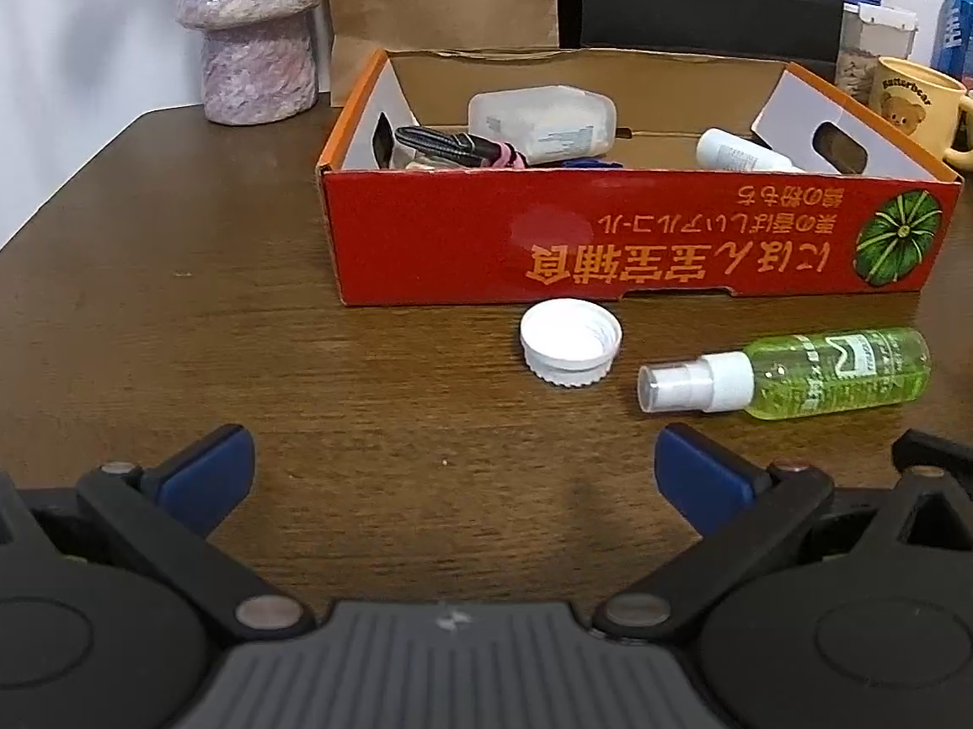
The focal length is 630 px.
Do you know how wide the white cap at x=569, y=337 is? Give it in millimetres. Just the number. 41
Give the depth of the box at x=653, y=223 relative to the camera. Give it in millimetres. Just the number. 271
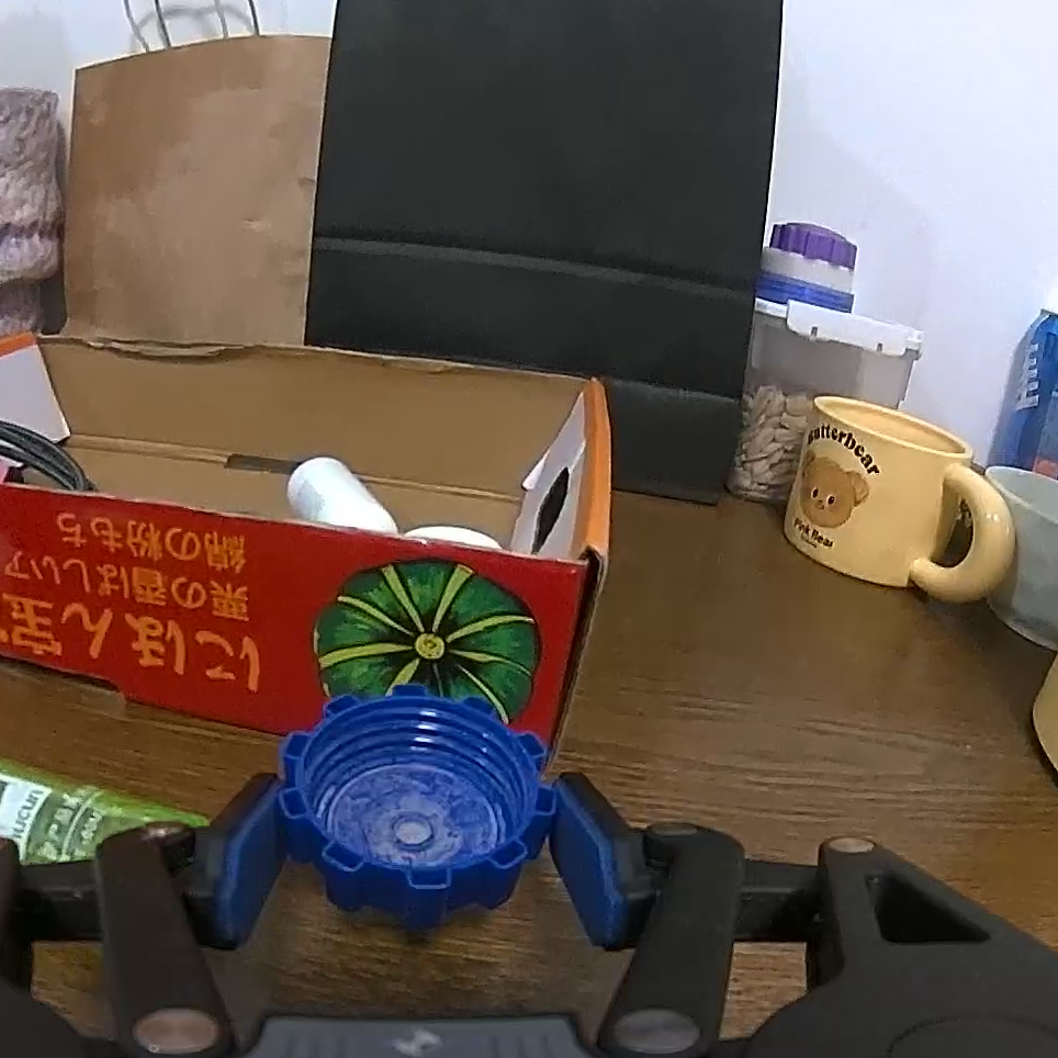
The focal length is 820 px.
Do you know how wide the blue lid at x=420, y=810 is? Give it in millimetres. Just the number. 46
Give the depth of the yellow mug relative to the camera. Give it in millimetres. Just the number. 361
